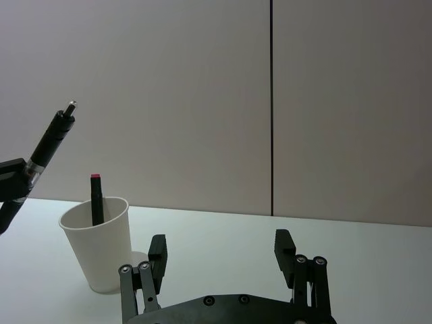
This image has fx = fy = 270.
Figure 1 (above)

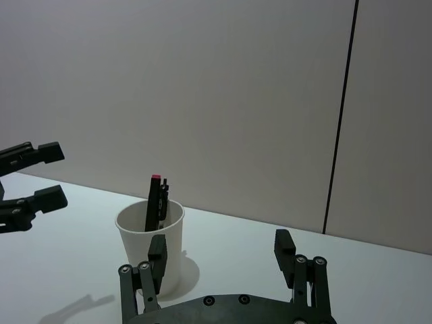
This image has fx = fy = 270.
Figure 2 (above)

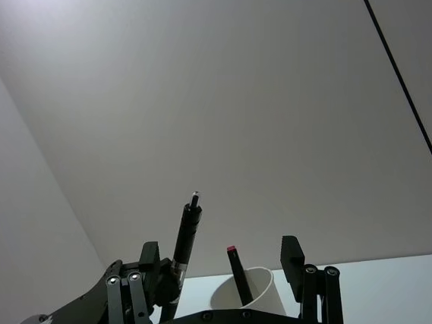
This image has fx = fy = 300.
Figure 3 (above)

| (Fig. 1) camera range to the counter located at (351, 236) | 44.0 centimetres |
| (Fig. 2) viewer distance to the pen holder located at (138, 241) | 30.6 centimetres |
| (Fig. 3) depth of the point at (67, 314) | 23.5 centimetres |
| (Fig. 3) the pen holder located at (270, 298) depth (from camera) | 33.4 centimetres |
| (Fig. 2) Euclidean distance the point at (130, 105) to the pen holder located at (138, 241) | 33.0 centimetres |
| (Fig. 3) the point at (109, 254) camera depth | 93.0 centimetres |
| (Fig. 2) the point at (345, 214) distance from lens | 45.2 centimetres |
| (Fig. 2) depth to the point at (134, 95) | 53.4 centimetres |
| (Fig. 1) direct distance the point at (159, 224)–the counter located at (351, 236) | 34.5 centimetres |
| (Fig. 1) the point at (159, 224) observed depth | 51.8 centimetres |
